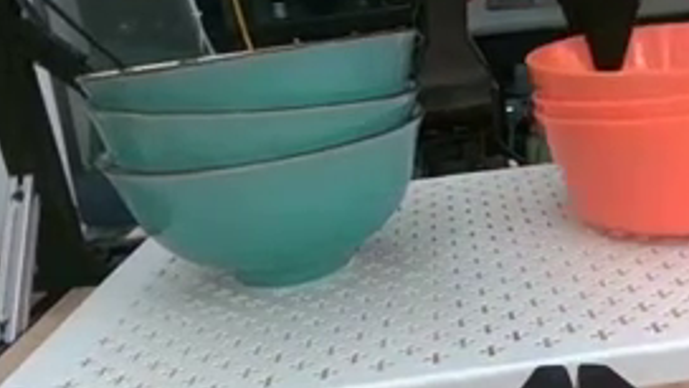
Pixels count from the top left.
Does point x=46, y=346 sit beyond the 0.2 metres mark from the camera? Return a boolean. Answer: True
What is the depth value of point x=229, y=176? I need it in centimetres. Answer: About 27.7 centimetres from the camera.
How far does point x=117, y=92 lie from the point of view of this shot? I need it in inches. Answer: Point x=117, y=92 sits about 11.4 inches away.
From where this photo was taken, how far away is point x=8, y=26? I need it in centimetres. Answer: Depth: 74.8 centimetres.
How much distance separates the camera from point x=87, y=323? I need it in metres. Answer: Its depth is about 0.323 metres.
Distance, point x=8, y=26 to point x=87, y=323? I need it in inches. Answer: Close to 19.5 inches.
